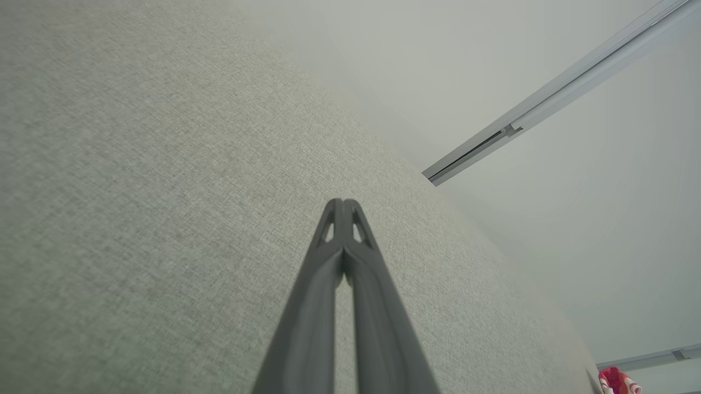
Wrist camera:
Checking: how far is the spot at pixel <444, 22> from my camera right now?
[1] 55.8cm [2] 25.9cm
[1] 55.8cm

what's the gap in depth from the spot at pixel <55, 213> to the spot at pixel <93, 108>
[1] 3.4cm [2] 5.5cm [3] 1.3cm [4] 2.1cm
[1] 3.4cm

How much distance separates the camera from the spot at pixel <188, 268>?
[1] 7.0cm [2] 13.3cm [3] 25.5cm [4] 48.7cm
[2] 13.3cm

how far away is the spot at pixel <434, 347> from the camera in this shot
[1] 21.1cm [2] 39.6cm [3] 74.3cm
[1] 21.1cm

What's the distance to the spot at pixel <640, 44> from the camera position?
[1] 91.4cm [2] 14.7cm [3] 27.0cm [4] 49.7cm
[4] 49.7cm

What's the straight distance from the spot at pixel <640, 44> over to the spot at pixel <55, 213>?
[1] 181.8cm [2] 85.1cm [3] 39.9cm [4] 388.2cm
[2] 85.1cm

